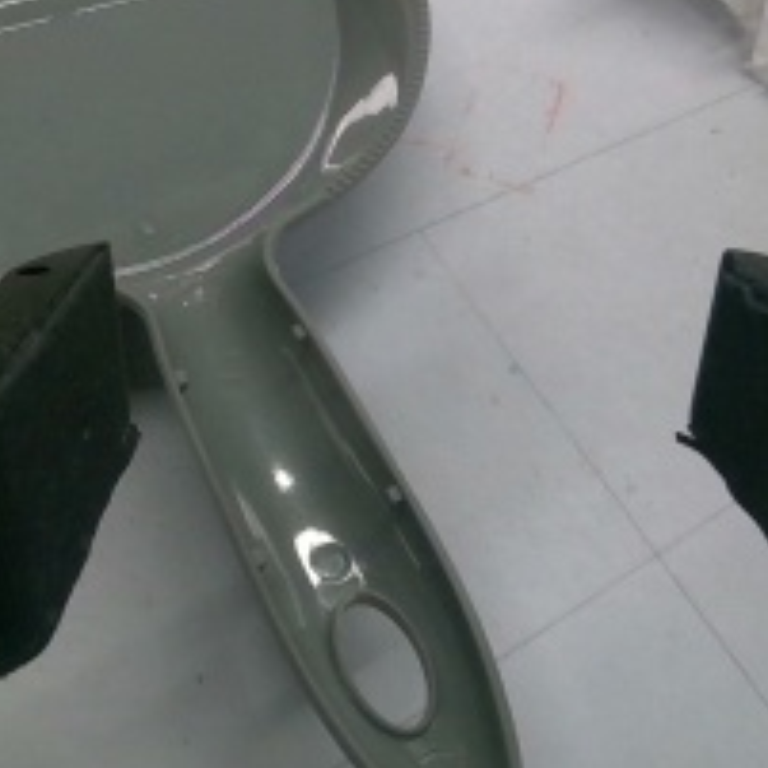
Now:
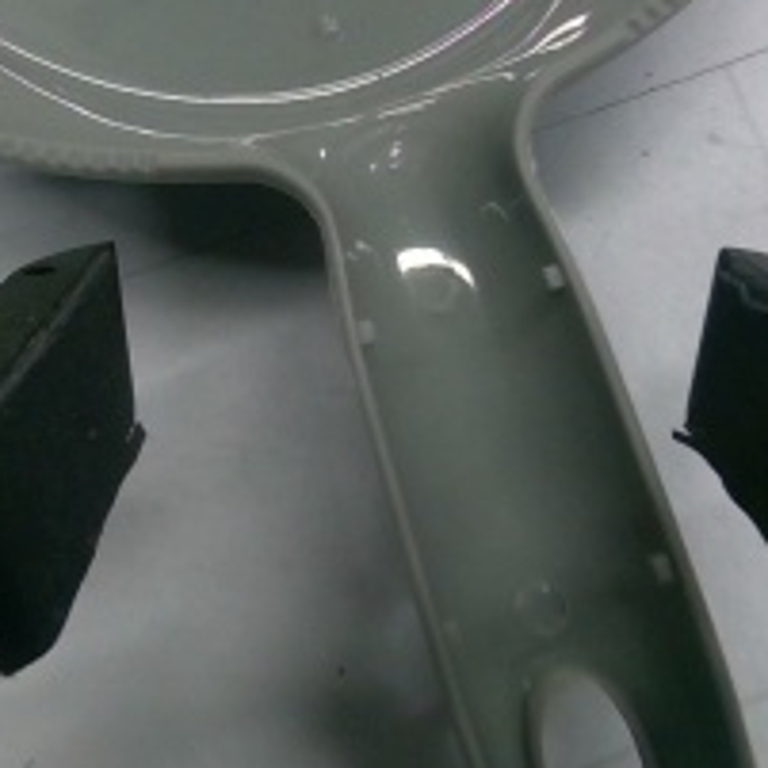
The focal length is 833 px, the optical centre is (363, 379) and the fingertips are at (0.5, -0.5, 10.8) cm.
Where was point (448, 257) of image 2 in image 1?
[239, 348]
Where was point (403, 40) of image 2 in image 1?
[198, 231]
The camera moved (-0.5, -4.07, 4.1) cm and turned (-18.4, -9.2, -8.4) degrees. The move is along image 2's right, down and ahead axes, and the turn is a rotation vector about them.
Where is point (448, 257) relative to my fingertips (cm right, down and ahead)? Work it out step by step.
Same point in image 1: (239, 348)
Lens distortion: small
With the camera's turn undone = (239, 348) rotated by (18.4, 9.2, 8.4) degrees = (397, 60)
Disparity in y = 60 − 257 = -197 px
Pixels from centre = 60 − 379 = -319 px
Depth = (focal length × move down − pixels from centre × move ahead) ÷ disparity = (833 × (-4.07) − (-319) × 4.1) ÷ (-197) = (-3390.31 − (-1307.9)) ÷ (-197) = -2082.41 ÷ (-197) = 10.6 cm
Right of the camera = (x − centre x) × depth ÷ focal length = (448 − 363) × 10.6 ÷ 833 = 1.1 cm
Down from the camera = (y − centre y) × depth ÷ focal length = (257 − 379) × 10.6 ÷ 833 = -1.6 cm
From the fingertips = (right, down, depth) − fingertips = (1.1, -1.6, 10.6) − (0.5, -0.5, 10.8) = (0.6, -1.1, -0.2) cm
Between the fingers? maybe
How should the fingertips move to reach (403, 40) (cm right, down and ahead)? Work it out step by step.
Same point in image 1: (198, 231)
Lens distortion: small
With the camera's turn undone = (198, 231) rotated by (18.4, 9.2, 8.4) degrees = (370, -83)
Disparity in y = -83 − 40 = -123 px
Pixels from centre = -83 − 379 = -462 px
Depth = (focal length × move down − pixels from centre × move ahead) ÷ disparity = (833 × (-4.07) − (-462) × 4.1) ÷ (-123) = (-3390.31 − (-1894.2)) ÷ (-123) = -1496.11 ÷ (-123) = 12.2 cm
Right of the camera = (x − centre x) × depth ÷ focal length = (403 − 363) × 12.2 ÷ 833 = 0.6 cm
Down from the camera = (y − centre y) × depth ÷ focal length = (40 − 379) × 12.2 ÷ 833 = -5.0 cm
From the fingertips = (right, down, depth) − fingertips = (0.6, -5.0, 12.2) − (0.5, -0.5, 10.8) = (0.1, -4.5, 1.4) cm
Between the fingers? no
